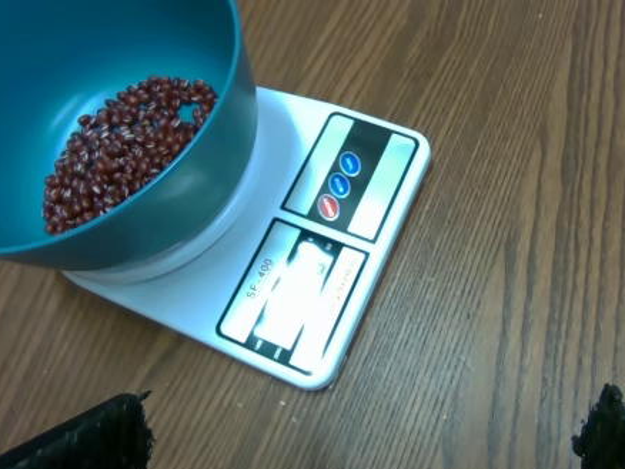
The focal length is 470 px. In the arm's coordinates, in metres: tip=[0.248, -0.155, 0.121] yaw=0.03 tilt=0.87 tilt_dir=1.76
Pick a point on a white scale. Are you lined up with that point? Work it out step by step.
White scale: at (261, 287)
Going straight down, the gripper lands at: (424, 440)
Error right in the image ≈ -0.078 m
Error up in the image ≈ 0.072 m
Image right, in the arm's axes = (cos(yaw), sin(yaw)) = (cos(0.03), sin(0.03)) = (1.000, 0.030)
Image up, in the arm's axes = (-sin(yaw), cos(yaw)) = (-0.030, 1.000)
Move = error right × image right + error up × image up = -0.078 × (1.000, 0.030) + 0.072 × (-0.030, 1.000) = (-0.080, 0.070) m
Goal = tip + move = (0.248, -0.155) + (-0.080, 0.070) = (0.168, -0.085) m
Distance to move = √((-0.080)² + 0.070²) = 0.106 m
Lined up (within 0.02 m)? 0.106 ≥ 0.02, so no
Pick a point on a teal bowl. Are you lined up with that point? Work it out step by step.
Teal bowl: at (23, 66)
Going straight down, the gripper lands at: (424, 440)
Error right in the image ≈ -0.204 m
Error up in the image ≈ 0.185 m
Image right, in the arm's axes = (cos(yaw), sin(yaw)) = (cos(0.03), sin(0.03)) = (1.000, 0.030)
Image up, in the arm's axes = (-sin(yaw), cos(yaw)) = (-0.030, 1.000)
Move = error right × image right + error up × image up = -0.204 × (1.000, 0.030) + 0.185 × (-0.030, 1.000) = (-0.210, 0.179) m
Goal = tip + move = (0.248, -0.155) + (-0.210, 0.179) = (0.038, 0.024) m
Distance to move = √((-0.210)² + 0.179²) = 0.276 m
Lined up (within 0.02 m)? 0.276 ≥ 0.02, so no
